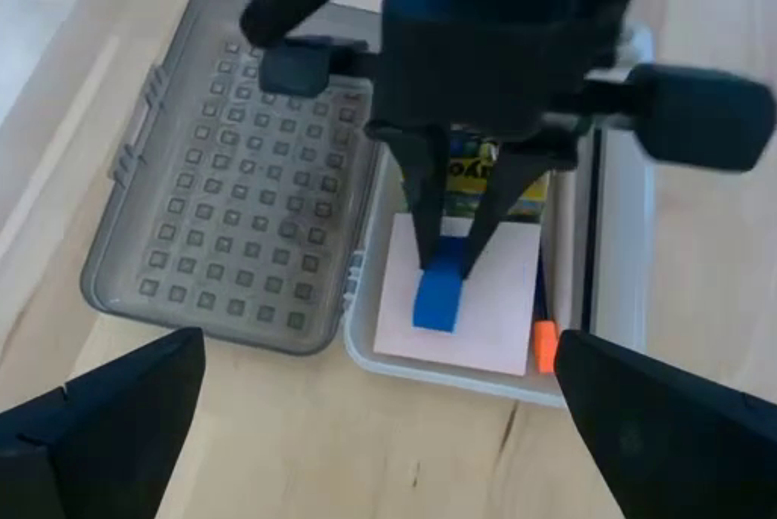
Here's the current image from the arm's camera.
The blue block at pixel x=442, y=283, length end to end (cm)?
4.6cm
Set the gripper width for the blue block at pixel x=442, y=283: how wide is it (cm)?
2.0cm
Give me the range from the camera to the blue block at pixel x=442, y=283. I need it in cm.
23.2cm
